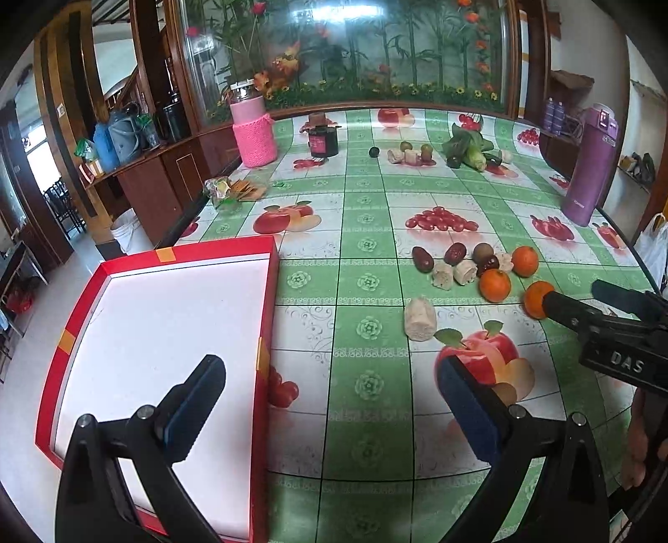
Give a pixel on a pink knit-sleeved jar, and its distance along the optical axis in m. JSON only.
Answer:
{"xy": [252, 125], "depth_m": 0.404}

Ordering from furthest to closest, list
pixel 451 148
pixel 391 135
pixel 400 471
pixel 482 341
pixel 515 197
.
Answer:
pixel 391 135, pixel 451 148, pixel 515 197, pixel 482 341, pixel 400 471

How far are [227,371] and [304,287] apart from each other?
0.104 m

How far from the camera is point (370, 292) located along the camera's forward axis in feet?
0.741

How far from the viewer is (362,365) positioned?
179mm

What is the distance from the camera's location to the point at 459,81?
0.936m

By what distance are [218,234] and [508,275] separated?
1.161 ft

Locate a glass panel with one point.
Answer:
[346, 50]

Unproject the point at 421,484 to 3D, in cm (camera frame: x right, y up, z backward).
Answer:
(5.6, -12.6, -11.6)

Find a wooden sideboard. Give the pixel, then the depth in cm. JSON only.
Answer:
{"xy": [158, 175], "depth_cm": 111.5}

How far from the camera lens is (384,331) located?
7.71 inches

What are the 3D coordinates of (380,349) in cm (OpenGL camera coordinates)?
(3.7, -5.0, -18.6)

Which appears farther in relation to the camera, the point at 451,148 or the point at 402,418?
the point at 451,148

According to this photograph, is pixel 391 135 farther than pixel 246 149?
Yes

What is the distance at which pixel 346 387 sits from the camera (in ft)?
0.554

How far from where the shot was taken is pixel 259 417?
0.141 metres

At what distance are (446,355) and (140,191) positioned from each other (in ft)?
5.639

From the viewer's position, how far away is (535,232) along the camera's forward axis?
0.266 metres

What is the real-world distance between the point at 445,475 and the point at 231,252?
0.268 m

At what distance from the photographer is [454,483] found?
112mm
